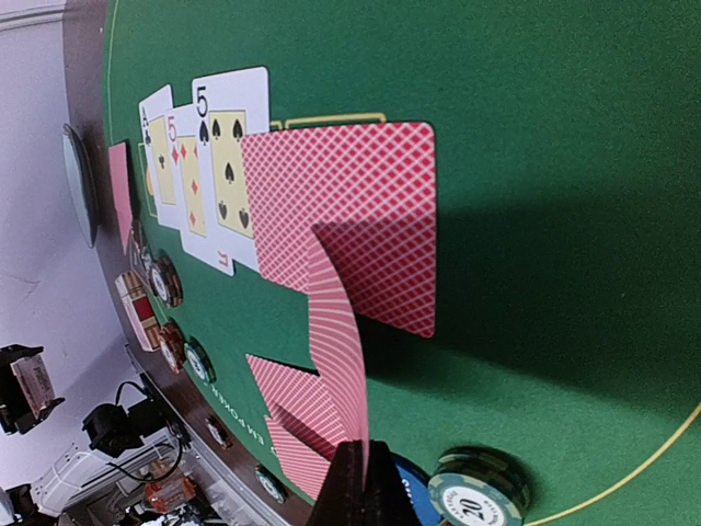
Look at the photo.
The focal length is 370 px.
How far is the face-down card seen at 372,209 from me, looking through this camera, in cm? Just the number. 10.9
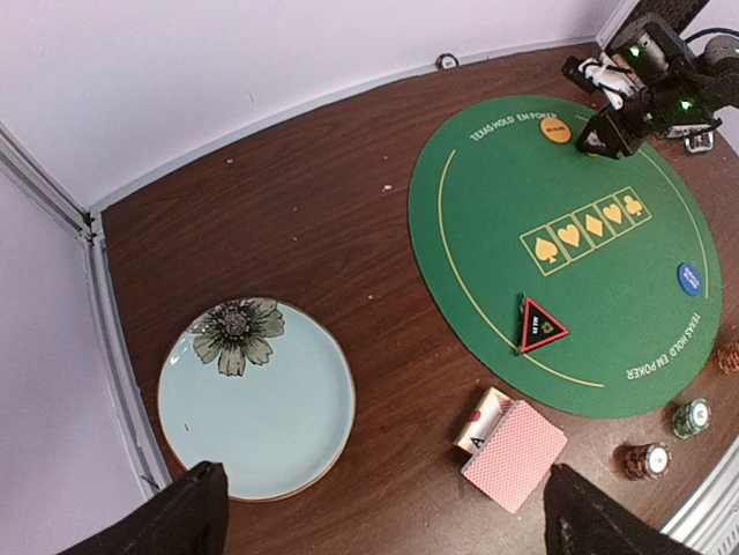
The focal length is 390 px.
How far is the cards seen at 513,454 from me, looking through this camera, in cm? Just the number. 31.5
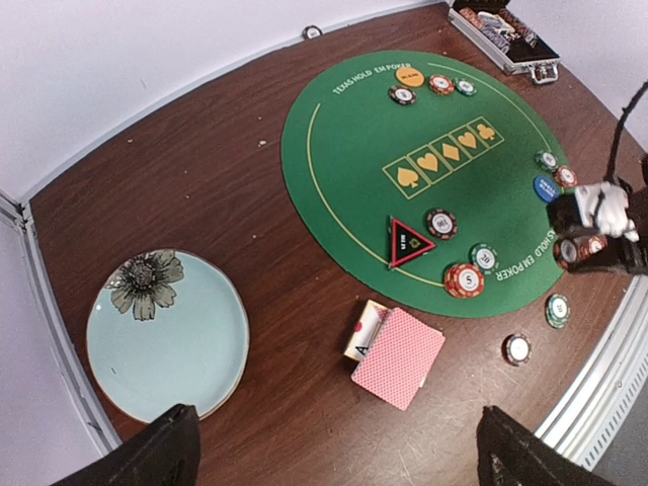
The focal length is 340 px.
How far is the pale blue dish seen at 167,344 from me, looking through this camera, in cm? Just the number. 33.9
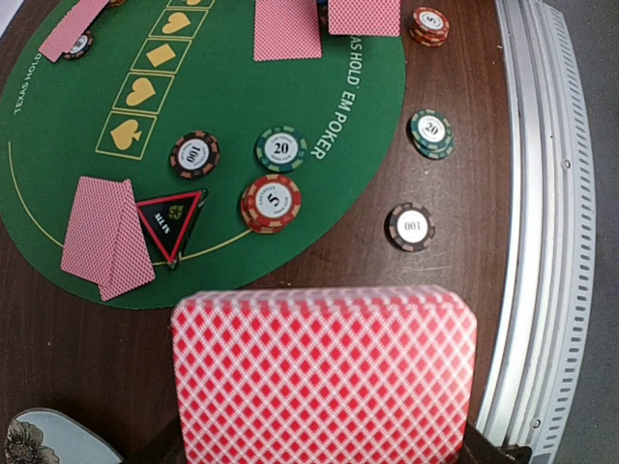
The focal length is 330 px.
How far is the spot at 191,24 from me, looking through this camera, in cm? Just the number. 26.8
